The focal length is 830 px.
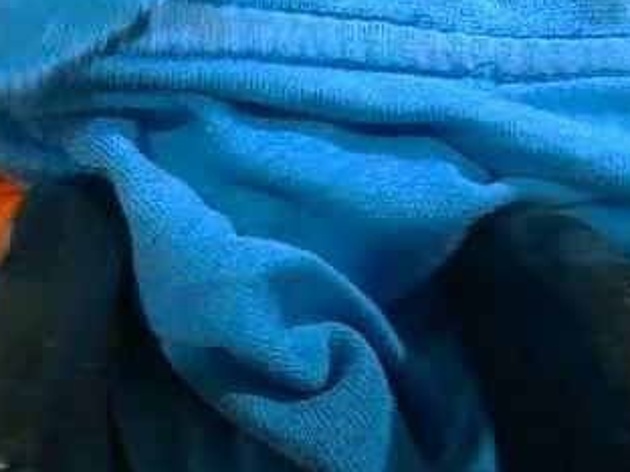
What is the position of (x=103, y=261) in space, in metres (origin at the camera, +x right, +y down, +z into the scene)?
(-0.021, 0.003, 0.080)

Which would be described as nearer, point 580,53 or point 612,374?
point 612,374

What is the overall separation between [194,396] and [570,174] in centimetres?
5.0

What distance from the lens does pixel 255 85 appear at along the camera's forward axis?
90 mm

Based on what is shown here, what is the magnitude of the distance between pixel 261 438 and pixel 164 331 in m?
0.015

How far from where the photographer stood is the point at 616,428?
0.223ft

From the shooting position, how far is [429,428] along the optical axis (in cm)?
9.7

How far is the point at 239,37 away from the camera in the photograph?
0.295 ft

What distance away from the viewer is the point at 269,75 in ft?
0.297

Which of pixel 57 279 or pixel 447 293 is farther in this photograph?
pixel 447 293

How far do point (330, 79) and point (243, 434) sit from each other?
0.135 feet

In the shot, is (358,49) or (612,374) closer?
(612,374)

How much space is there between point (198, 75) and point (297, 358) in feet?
0.107

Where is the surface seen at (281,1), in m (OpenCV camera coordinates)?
(-0.004, -0.027, 0.092)

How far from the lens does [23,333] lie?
6.7cm

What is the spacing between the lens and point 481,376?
3.64 inches

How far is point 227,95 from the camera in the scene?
0.090m

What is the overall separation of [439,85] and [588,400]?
1.63 inches

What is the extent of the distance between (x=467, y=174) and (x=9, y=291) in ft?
0.178

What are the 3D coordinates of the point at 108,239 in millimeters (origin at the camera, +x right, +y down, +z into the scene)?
(-22, 0, 84)

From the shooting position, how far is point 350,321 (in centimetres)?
9.1
